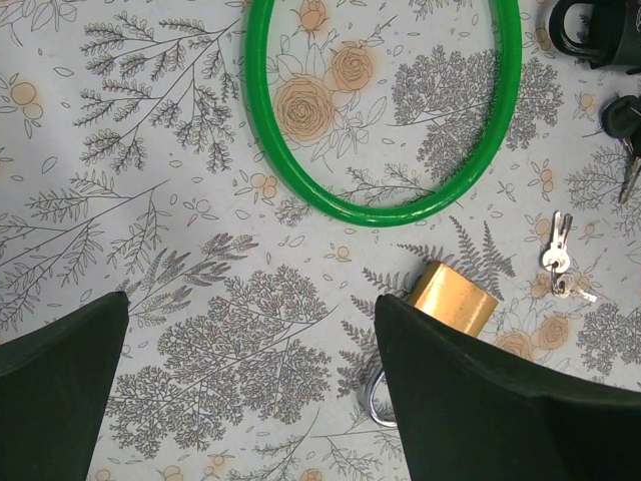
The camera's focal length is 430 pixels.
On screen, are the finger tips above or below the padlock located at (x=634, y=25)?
below
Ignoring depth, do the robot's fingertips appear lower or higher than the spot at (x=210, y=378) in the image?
higher
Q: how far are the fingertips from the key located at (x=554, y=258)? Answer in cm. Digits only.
27.5
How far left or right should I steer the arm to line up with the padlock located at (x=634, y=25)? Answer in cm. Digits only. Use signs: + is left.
-24.6
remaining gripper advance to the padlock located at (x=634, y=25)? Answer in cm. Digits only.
20.6
